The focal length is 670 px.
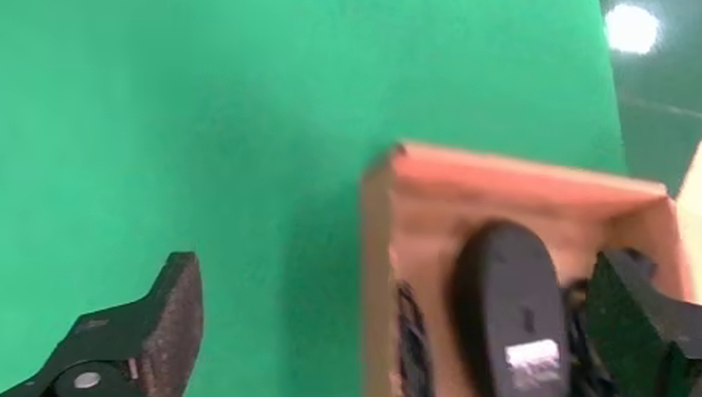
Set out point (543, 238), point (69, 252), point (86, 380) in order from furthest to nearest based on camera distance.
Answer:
point (543, 238) > point (69, 252) > point (86, 380)

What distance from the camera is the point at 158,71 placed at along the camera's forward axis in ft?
1.149

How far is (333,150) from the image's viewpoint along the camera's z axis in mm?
371

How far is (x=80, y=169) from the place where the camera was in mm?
318

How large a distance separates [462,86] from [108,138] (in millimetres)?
212

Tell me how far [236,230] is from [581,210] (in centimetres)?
20.8

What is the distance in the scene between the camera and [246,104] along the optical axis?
0.362 metres

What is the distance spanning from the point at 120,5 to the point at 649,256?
1.076 feet

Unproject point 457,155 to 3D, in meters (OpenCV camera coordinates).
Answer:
(0.055, -0.022, 0.346)

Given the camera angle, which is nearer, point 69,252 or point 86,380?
point 86,380

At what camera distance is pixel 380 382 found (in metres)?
0.316

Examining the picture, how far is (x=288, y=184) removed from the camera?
354 mm

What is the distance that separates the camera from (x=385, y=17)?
41.8cm

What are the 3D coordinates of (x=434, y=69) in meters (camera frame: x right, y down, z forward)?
(0.051, -0.078, 0.417)

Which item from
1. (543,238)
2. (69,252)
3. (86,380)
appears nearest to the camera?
(86,380)

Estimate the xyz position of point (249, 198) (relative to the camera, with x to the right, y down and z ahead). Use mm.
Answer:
(-52, 0, 343)

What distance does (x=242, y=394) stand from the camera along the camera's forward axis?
306 mm

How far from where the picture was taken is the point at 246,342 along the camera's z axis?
1.035 feet

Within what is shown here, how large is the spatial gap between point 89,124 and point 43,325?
3.91 inches

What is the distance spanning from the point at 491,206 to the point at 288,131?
12.4 centimetres

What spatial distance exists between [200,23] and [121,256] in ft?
0.450

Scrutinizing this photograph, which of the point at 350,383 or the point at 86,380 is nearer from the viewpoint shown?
the point at 86,380
